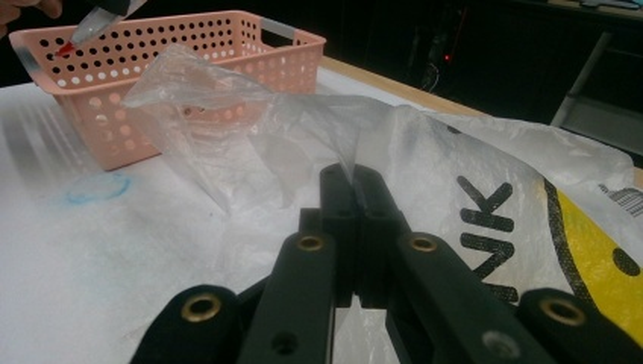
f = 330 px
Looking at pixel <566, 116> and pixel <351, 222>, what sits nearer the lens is pixel <351, 222>.
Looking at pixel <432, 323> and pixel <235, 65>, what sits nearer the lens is pixel <432, 323>.
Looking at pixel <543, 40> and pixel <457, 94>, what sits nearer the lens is pixel <543, 40>.
